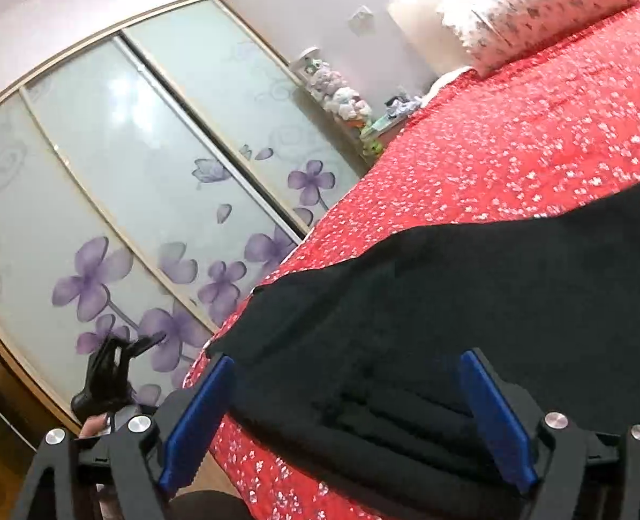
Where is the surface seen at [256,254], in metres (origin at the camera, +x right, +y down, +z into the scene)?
(-0.369, -0.031, 1.890)

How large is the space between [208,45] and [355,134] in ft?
4.185

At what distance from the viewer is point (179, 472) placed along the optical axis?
0.067m

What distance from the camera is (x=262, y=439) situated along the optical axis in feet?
0.897

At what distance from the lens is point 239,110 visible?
6.462 ft

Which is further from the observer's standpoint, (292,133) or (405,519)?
(292,133)

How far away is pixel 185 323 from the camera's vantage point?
161.4 centimetres

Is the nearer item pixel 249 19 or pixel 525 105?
pixel 525 105

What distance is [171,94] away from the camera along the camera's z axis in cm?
175.0

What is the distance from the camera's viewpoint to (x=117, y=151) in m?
1.544

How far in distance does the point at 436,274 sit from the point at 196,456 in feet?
0.726

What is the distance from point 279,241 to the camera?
1974mm

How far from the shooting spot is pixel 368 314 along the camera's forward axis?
0.281 meters

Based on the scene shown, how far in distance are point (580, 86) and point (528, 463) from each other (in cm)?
59.2

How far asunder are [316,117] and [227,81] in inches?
28.14

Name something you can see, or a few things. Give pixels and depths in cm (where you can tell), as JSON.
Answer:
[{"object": "bed", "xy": [563, 121], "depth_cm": 33.0}, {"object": "pants", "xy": [535, 303]}]

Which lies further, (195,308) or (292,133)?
(292,133)

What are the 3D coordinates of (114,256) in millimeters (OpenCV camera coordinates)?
(-1068, -21, 1478)
